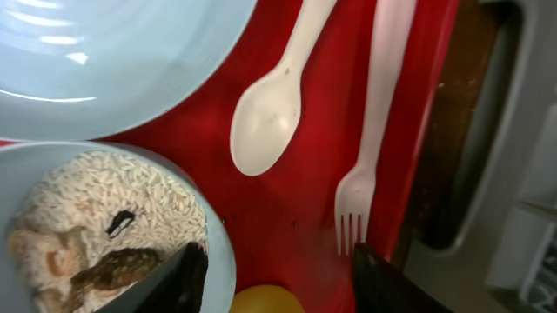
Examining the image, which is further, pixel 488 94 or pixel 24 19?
pixel 488 94

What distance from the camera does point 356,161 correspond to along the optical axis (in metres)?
0.158

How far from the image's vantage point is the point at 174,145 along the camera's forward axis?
0.457 feet

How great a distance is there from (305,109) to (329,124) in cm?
1.6

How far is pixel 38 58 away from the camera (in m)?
0.116

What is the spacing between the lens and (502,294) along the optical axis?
5.66 inches

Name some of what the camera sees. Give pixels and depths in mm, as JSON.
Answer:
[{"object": "white spoon", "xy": [271, 123], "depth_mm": 138}, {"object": "pale blue plate", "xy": [105, 52], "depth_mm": 121}]

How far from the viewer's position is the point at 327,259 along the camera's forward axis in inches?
7.05

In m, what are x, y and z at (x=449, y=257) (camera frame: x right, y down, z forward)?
(0.104, 0.061, 0.171)

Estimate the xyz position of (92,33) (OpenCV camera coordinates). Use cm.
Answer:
(-7.9, -5.3, 11.8)

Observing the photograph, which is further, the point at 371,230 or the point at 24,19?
the point at 371,230

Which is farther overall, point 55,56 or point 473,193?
point 473,193

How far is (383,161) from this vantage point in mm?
162

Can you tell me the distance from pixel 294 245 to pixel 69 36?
15.3 centimetres

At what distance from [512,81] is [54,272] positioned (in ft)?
0.783

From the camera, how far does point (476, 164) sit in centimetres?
17.0

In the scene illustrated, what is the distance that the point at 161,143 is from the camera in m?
0.137

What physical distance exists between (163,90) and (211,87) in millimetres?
22
